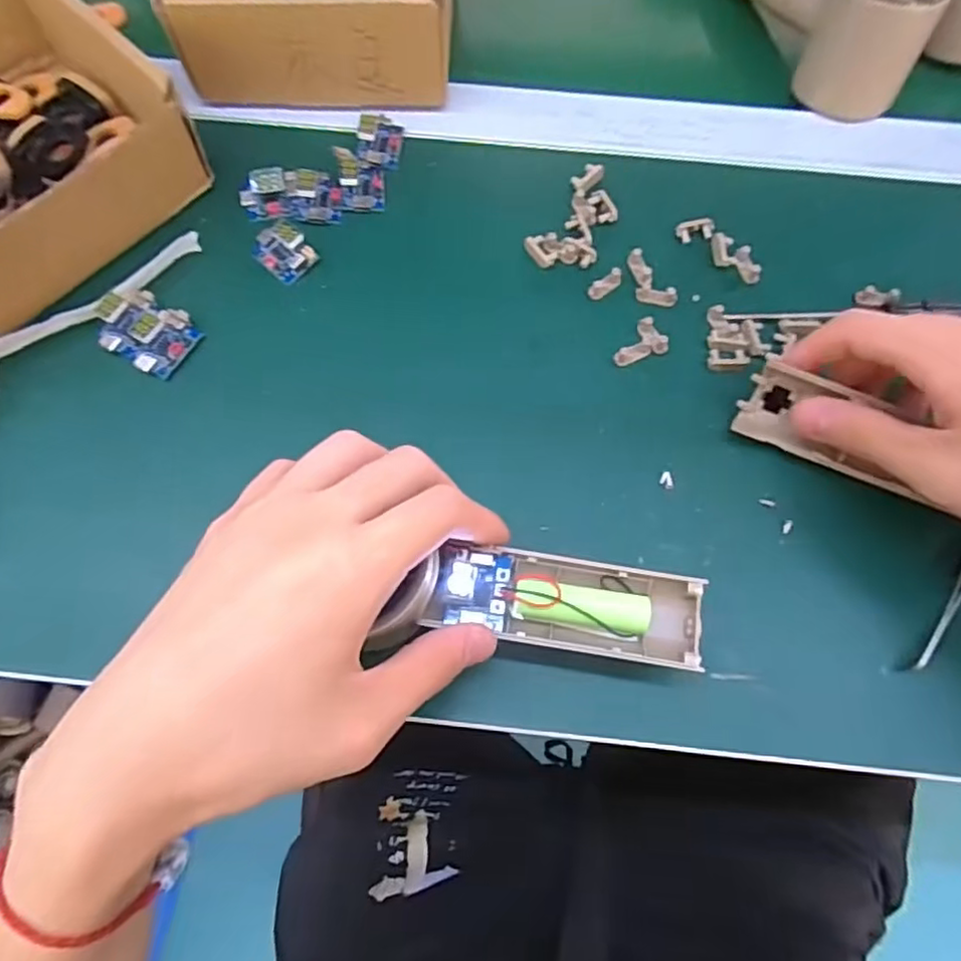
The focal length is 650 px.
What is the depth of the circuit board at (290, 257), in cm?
32.5
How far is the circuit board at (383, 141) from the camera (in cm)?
34.7
